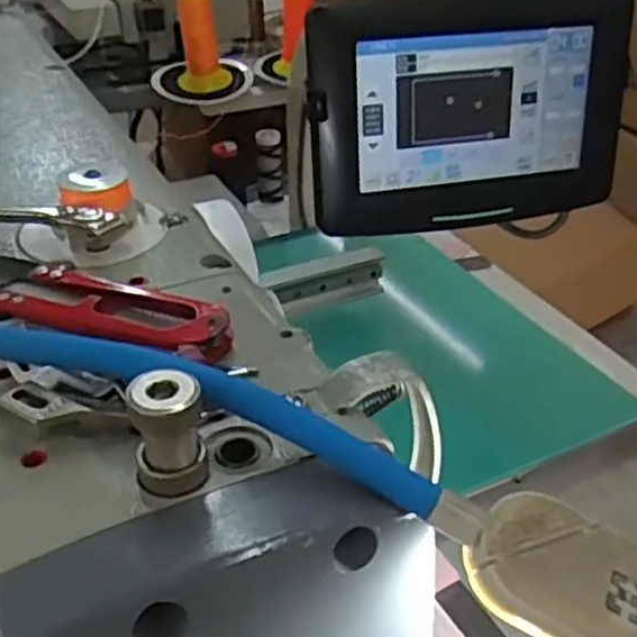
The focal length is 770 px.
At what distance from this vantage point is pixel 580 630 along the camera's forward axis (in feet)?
0.555

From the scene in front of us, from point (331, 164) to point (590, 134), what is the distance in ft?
0.589

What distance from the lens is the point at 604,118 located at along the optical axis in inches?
20.48

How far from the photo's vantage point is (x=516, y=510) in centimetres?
18.1

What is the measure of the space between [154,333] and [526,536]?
0.116 m

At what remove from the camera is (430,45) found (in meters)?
0.471

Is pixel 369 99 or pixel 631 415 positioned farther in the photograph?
pixel 631 415

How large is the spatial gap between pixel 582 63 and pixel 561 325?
17.41 inches

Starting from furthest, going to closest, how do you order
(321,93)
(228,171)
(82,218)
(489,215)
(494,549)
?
1. (228,171)
2. (489,215)
3. (321,93)
4. (82,218)
5. (494,549)

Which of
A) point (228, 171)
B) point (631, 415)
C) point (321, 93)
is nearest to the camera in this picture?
point (321, 93)

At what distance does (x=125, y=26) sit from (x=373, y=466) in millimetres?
1530

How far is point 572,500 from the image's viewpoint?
553 millimetres

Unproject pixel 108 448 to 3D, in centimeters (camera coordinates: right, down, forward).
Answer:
(-5.3, 3.3, 19.4)

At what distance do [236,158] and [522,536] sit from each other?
36.76 inches

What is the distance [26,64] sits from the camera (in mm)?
460

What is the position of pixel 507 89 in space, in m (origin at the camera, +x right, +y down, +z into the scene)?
(0.118, -0.142, 0.494)

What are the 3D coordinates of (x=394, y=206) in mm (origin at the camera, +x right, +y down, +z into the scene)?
(50, -72, 506)

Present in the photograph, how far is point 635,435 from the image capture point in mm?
571

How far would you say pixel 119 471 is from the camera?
188 mm

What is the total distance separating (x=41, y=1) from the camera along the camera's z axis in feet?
5.674

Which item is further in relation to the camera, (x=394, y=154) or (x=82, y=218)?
(x=394, y=154)

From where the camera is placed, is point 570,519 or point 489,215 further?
point 489,215

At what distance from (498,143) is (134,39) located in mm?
1221
